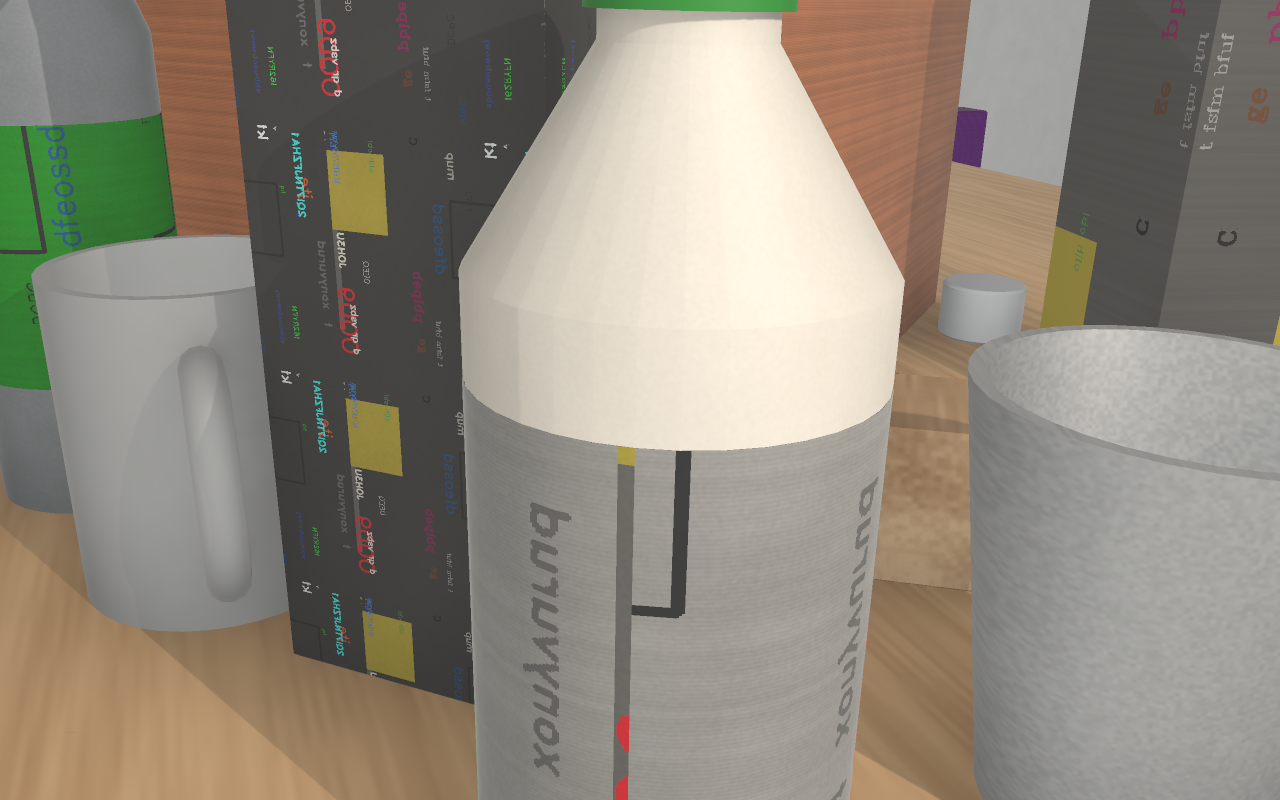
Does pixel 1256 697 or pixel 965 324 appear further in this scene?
pixel 965 324

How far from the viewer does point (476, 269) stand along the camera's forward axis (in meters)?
0.154

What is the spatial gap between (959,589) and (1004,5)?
12.534 feet

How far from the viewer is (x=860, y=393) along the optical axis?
0.150 meters

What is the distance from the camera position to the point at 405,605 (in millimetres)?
247

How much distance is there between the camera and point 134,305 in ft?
0.805

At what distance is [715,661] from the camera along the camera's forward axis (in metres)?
0.153

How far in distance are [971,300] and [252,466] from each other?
35.2 cm

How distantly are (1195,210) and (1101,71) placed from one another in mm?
72

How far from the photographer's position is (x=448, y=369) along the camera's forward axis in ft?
0.727

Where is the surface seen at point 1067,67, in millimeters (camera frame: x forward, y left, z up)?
(3896, -1514, 1177)

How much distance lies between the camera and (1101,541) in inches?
6.87

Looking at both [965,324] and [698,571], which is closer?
[698,571]

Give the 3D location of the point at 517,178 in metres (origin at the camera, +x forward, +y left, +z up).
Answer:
(0.156, 0.017, 0.031)

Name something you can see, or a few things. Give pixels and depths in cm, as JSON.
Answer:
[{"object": "cylinder", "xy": [980, 307], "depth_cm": 50.8}]

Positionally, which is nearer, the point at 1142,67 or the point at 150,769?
the point at 150,769

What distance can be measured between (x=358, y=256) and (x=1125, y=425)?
0.164 m

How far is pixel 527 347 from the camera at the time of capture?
0.144 metres
